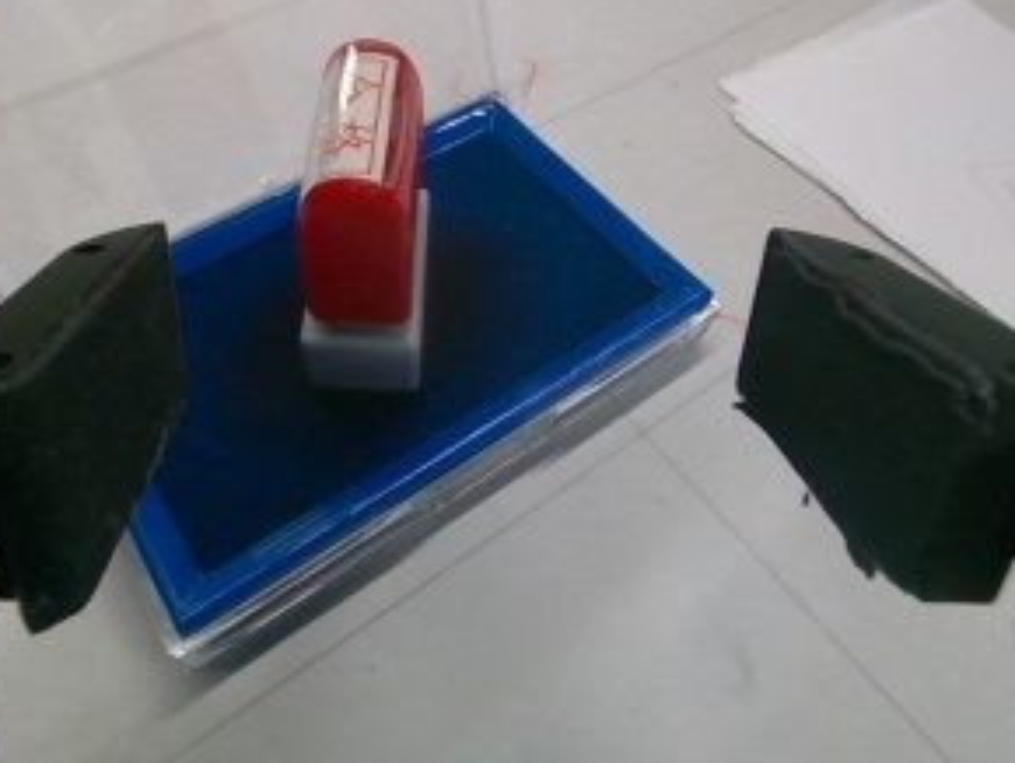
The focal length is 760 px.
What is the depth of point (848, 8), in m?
0.26
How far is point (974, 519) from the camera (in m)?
0.07
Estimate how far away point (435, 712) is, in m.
0.14
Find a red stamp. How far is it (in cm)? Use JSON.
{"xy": [362, 211], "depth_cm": 12.7}
